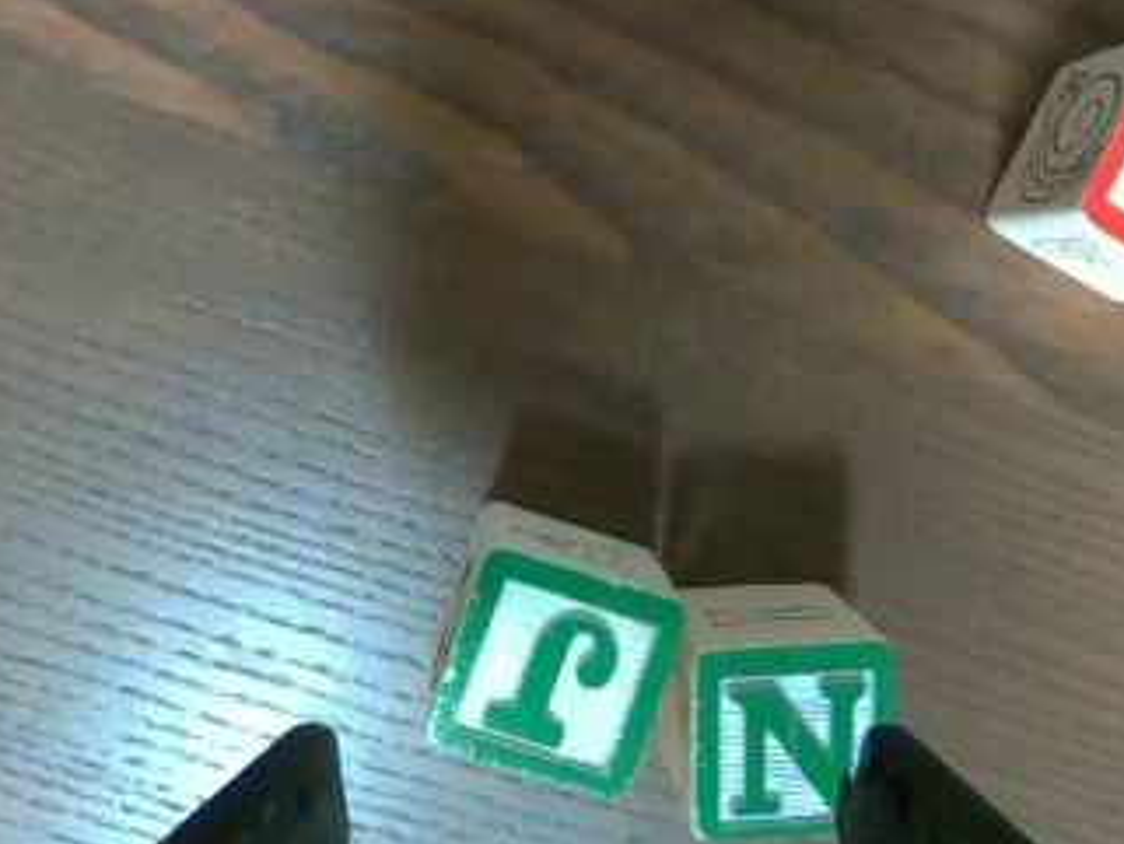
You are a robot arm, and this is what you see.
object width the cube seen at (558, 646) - 0.031 meters.
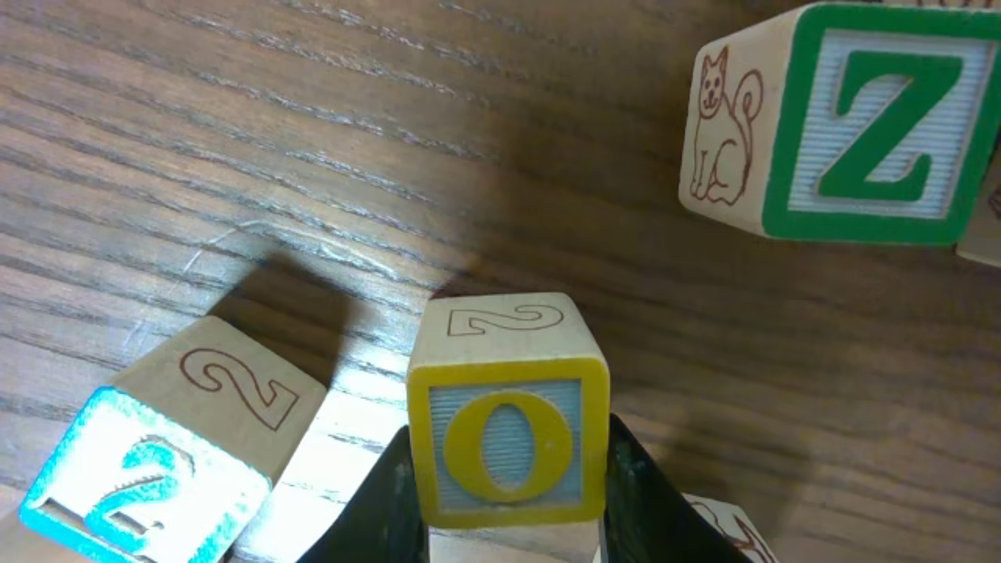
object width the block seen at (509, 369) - 0.031 meters.
